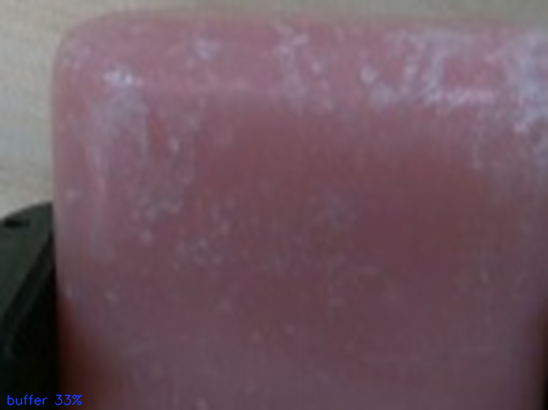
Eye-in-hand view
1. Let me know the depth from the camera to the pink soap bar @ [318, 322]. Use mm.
Roughly 72 millimeters from the viewpoint.
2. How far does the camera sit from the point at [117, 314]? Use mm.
That's 72 millimeters.
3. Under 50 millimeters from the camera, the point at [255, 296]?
No
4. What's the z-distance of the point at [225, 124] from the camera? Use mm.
The point at [225, 124] sits about 67 millimeters away.
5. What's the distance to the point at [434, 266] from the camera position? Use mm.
I'd estimate 70 millimeters.
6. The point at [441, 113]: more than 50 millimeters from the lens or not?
Yes
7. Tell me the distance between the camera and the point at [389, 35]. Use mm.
Around 70 millimeters.
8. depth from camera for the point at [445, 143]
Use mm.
Maybe 68 millimeters.
